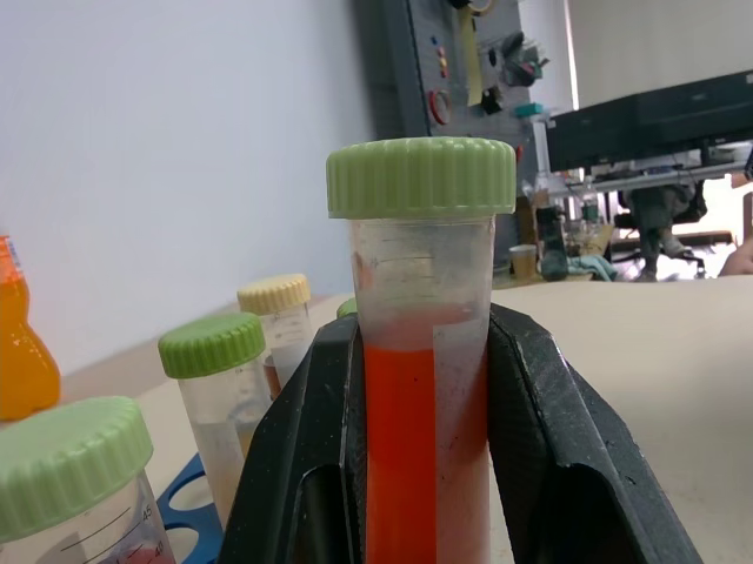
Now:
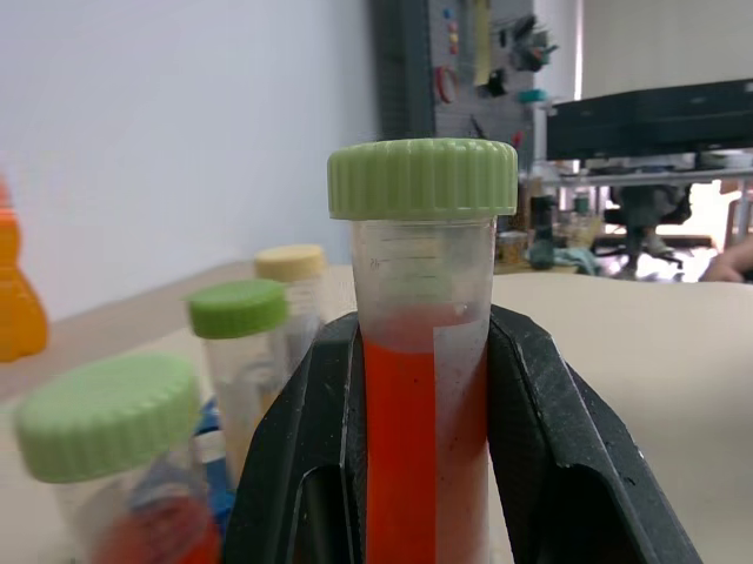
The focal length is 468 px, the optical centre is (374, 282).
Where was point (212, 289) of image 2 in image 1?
[187, 326]
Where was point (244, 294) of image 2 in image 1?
[217, 328]
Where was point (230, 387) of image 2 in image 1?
[210, 426]
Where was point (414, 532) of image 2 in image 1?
moved
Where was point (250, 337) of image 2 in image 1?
[225, 372]
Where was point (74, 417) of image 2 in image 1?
[9, 472]
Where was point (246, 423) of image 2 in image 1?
[231, 463]
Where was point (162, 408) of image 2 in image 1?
[107, 453]
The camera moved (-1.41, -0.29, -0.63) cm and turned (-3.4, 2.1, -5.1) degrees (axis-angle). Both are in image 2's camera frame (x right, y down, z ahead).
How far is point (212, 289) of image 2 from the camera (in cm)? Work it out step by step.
Match in image 1: (187, 326)
Lens distortion: small
With the camera's turn undone = (187, 326) rotated by (3.4, -2.1, 5.1) degrees = (165, 281)
Parallax in x = 165 - 212 = -47 px
Pixels from centre = 165 - 374 = -209 px
Depth = (focal length * move right - pixels from centre * move ahead) / parallax = (468 * (-1.41) - (-209) * (-0.63)) / (-47) = (-659.88 - 131.67) / (-47) = -791.55 / (-47) = 16.8 cm
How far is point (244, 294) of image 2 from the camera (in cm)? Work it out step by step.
Match in image 1: (217, 328)
Lens distortion: small
With the camera's turn undone = (217, 328) rotated by (3.4, -2.1, 5.1) degrees = (196, 286)
Parallax in x = 196 - 244 = -48 px
Pixels from centre = 196 - 374 = -178 px
Depth = (focal length * move right - pixels from centre * move ahead) / parallax = (468 * (-1.41) - (-178) * (-0.63)) / (-48) = (-659.88 - 112.14) / (-48) = -772.02 / (-48) = 16.1 cm
